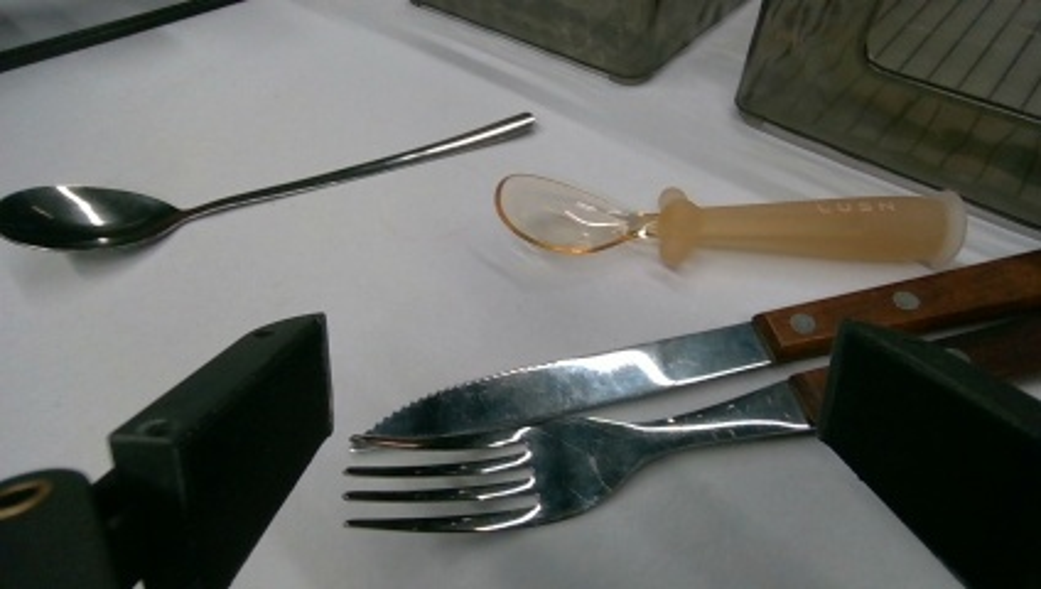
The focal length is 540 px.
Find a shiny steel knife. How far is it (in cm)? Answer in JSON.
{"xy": [966, 295], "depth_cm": 13.3}
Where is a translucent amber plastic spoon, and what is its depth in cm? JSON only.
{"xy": [865, 227], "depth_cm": 14.7}
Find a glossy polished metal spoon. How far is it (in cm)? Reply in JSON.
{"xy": [55, 217], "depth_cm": 17.5}
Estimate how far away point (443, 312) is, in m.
0.156
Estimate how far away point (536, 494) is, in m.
0.121
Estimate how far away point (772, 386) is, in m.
0.129
